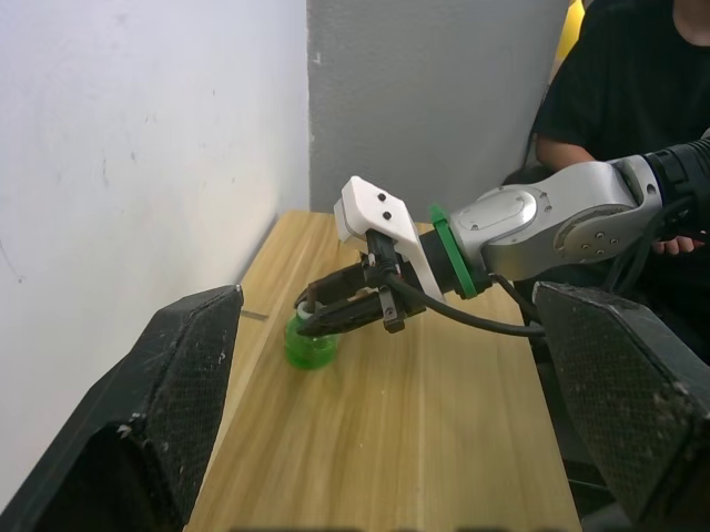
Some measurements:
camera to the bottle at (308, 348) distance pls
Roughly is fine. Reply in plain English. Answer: I'd say 34 cm.
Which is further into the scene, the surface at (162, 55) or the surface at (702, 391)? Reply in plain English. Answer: The surface at (162, 55), it's more distant.
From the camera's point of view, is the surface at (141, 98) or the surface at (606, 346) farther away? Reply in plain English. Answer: The surface at (141, 98) lies farther out.
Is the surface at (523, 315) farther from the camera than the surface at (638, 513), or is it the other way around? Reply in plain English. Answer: The surface at (523, 315).
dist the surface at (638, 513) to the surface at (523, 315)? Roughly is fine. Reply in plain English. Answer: Around 36 cm, point to point.
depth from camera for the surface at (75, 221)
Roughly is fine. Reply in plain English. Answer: It's about 24 cm away.
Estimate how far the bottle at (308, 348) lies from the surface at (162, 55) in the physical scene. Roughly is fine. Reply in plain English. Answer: 23 cm or so.
